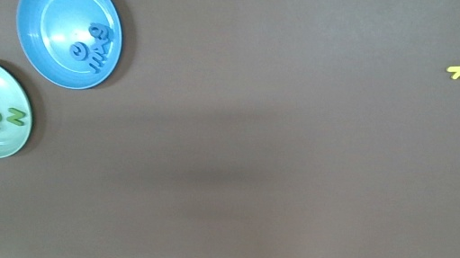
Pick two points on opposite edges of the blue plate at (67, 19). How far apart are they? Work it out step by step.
True size ≈ 19.4 cm
Edges: (17, 29), (121, 29)
Size in the image = 121 - 17 = 104 px
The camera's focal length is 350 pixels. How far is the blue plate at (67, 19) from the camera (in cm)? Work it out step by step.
Distance from the camera = focal length × true size / size in the image = 350 × 19.4 / 104 = 65.3 cm
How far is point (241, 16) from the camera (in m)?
0.595
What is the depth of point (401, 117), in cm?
61.1
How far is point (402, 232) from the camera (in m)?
0.678
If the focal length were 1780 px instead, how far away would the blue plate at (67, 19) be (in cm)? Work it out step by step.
Distance from the camera = focal length × true size / size in the image = 1780 × 19.4 / 104 = 332.0 cm
